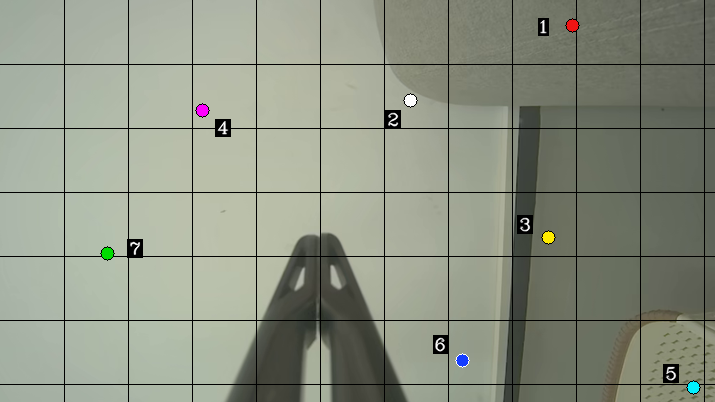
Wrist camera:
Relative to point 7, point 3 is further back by 96 millimetres.
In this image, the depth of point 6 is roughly 743 millimetres.
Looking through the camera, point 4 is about 520 millimetres away.
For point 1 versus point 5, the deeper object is point 5.
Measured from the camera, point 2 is 582 millimetres away.
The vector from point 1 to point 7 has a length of 663 millimetres.
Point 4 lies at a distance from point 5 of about 722 millimetres.
